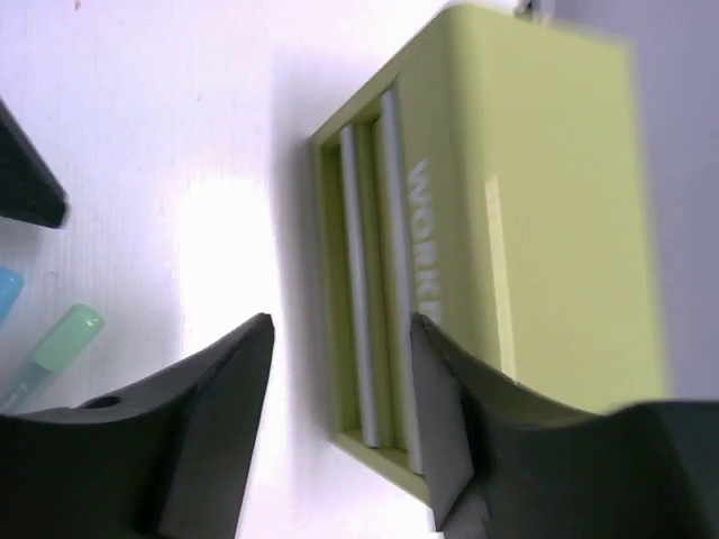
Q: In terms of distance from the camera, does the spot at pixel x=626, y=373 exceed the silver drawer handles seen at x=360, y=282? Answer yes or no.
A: no
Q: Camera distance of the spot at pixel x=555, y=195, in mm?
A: around 233 mm
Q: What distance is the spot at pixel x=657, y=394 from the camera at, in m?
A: around 0.26 m
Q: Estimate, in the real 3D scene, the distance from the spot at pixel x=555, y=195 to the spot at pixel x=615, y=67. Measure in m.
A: around 0.10 m
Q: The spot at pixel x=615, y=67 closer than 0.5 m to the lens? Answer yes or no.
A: yes
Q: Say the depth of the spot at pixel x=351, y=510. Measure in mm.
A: around 391 mm
